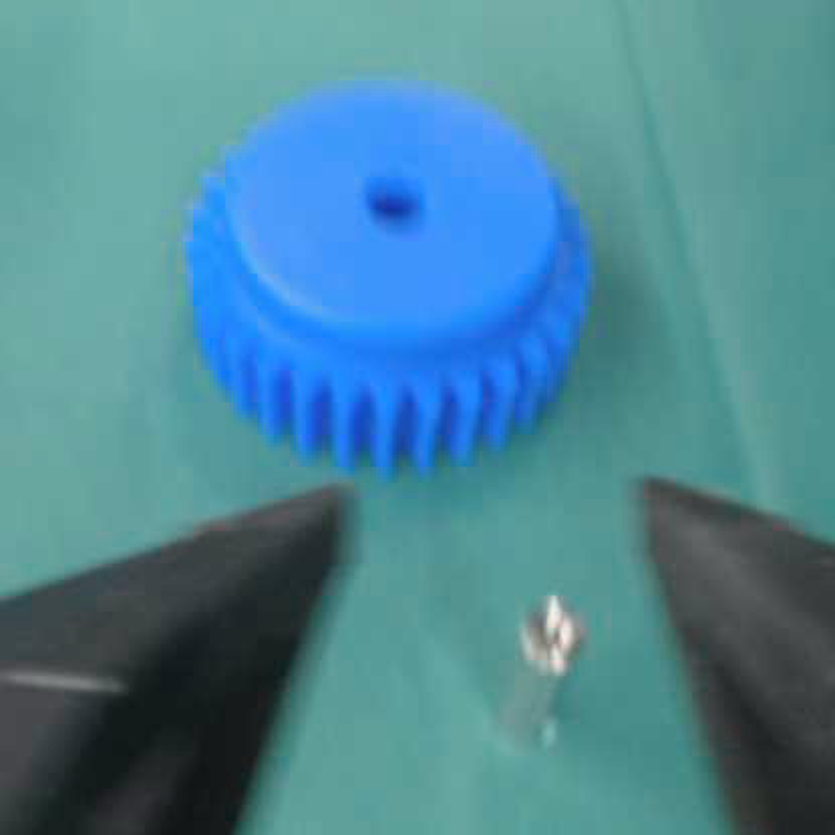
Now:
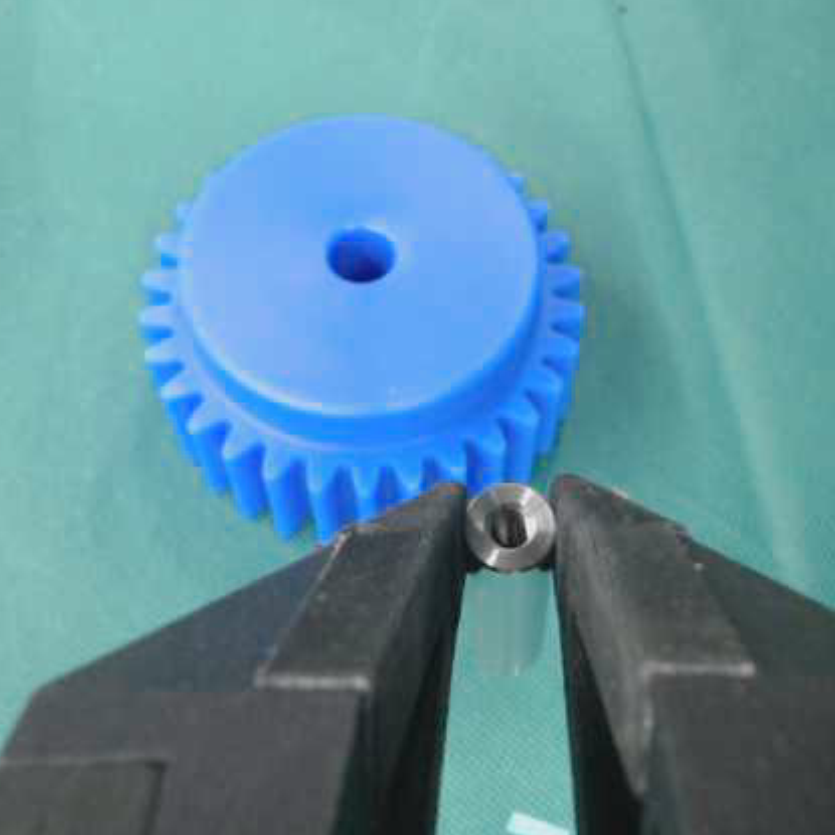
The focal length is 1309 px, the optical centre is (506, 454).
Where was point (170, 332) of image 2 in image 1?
moved
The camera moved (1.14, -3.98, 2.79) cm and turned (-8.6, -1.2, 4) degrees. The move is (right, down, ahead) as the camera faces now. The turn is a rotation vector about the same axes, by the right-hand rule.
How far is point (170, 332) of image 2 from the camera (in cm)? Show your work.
Same point in image 1: it moved, so can't triangulate
Depth by eye ≈ 21.0 cm
